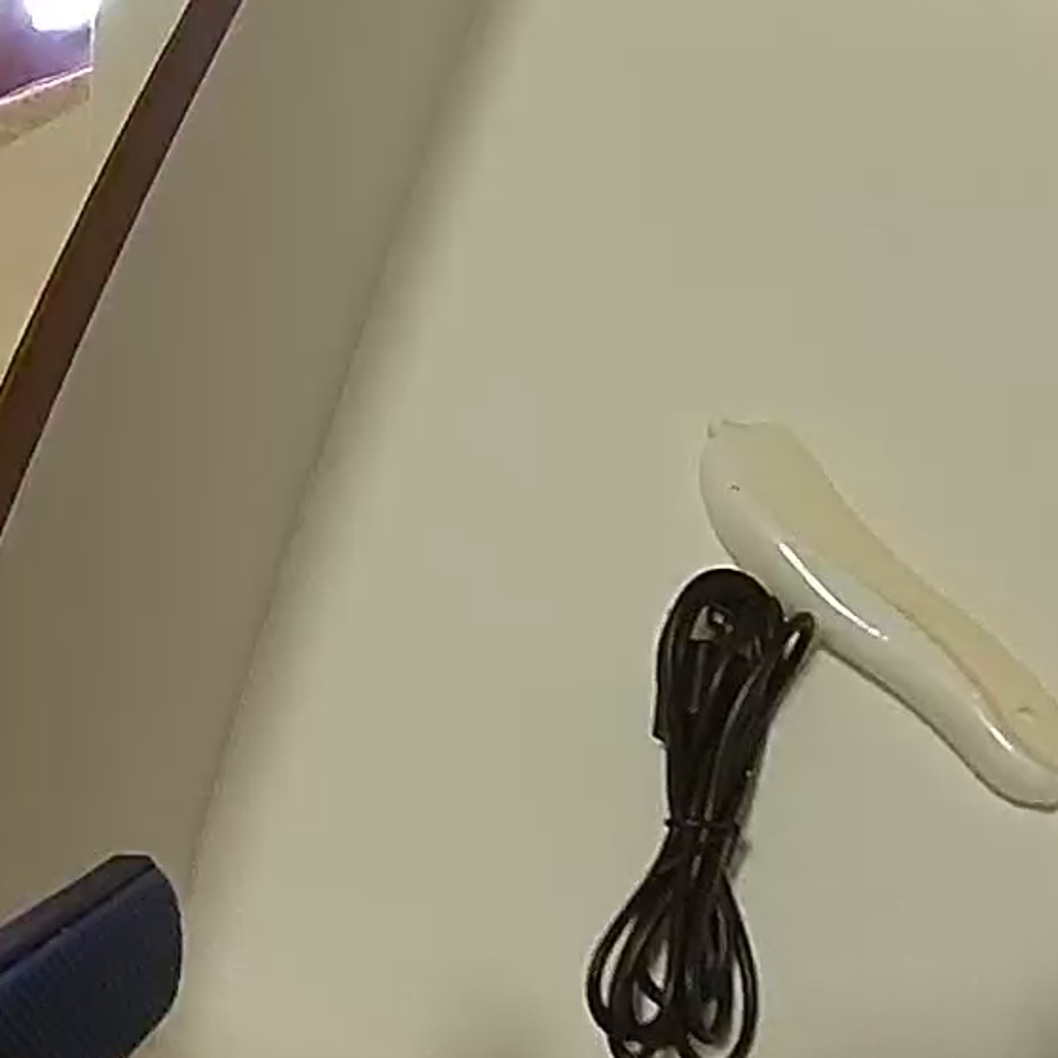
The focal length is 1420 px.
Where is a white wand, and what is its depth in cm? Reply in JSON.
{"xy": [890, 617], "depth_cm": 28.7}
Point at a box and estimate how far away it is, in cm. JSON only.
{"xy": [368, 0], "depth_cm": 31.1}
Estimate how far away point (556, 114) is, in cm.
36.7
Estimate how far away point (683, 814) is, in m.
0.268
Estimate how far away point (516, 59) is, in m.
0.378
